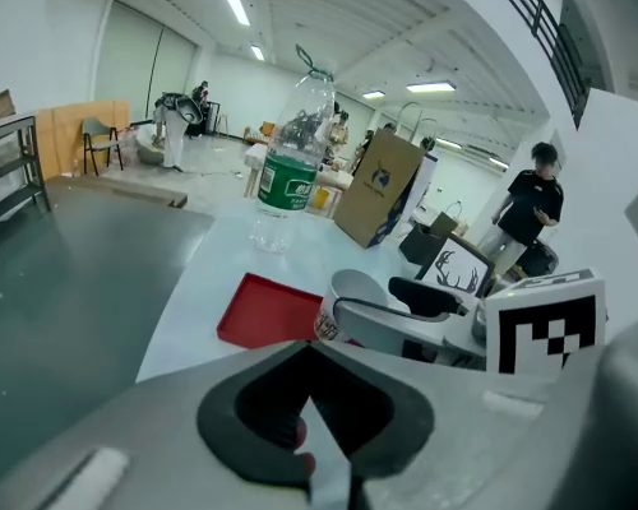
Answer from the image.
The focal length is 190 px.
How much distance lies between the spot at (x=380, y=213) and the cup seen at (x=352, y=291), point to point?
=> 10.6 inches
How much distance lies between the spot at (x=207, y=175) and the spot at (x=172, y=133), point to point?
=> 31.8 inches
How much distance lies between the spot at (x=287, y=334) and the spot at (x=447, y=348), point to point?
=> 6.9 inches
